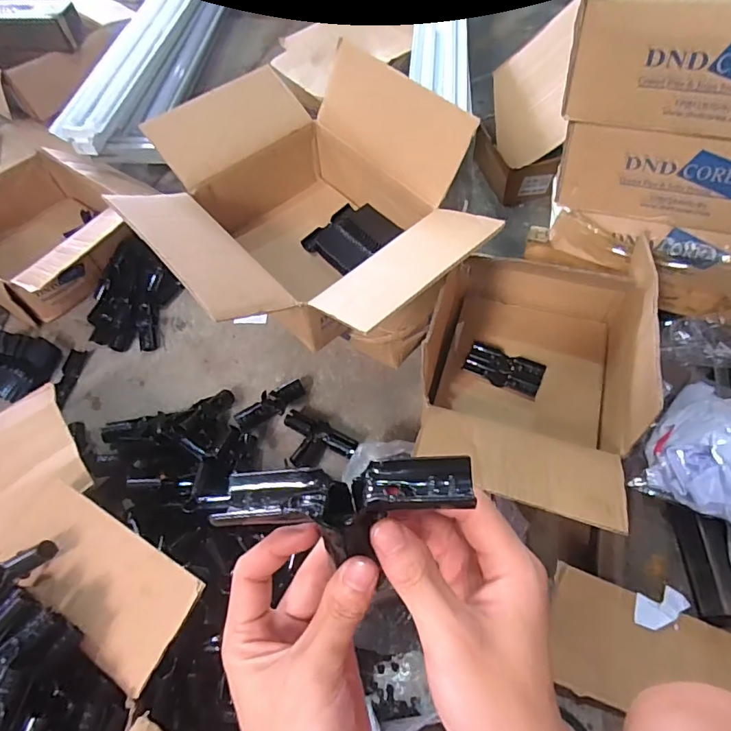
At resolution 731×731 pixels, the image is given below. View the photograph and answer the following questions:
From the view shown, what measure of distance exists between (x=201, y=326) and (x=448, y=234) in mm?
555

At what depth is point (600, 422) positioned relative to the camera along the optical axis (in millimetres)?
785

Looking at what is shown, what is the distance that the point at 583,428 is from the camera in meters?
0.781

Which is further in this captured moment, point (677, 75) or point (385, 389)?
point (385, 389)

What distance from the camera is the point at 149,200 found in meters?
0.735

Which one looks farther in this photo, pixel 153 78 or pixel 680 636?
pixel 153 78

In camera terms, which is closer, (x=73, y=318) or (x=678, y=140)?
(x=678, y=140)

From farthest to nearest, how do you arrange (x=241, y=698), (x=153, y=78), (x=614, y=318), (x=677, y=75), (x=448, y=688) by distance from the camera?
(x=153, y=78) > (x=614, y=318) > (x=677, y=75) > (x=241, y=698) > (x=448, y=688)

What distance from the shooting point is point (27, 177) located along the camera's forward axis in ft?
3.729

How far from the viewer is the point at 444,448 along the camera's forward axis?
63.4cm

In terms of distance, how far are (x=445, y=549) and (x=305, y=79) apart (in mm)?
1272

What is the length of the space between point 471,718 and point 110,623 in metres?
0.524

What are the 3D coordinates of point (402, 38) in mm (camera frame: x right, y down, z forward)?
(97, -846, 1282)

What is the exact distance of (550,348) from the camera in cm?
86.5

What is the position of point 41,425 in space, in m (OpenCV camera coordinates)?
(-0.479, 0.089, 0.734)

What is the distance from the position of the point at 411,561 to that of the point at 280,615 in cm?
9.1

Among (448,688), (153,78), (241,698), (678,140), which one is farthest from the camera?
(153,78)

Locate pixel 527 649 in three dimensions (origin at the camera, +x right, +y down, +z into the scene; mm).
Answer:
(73, 128, 223)

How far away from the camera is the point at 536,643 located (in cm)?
22.6

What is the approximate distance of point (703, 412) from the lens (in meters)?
0.703

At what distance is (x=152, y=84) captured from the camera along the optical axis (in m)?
1.259

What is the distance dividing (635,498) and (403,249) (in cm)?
52.5

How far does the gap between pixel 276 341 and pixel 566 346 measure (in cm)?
54.0
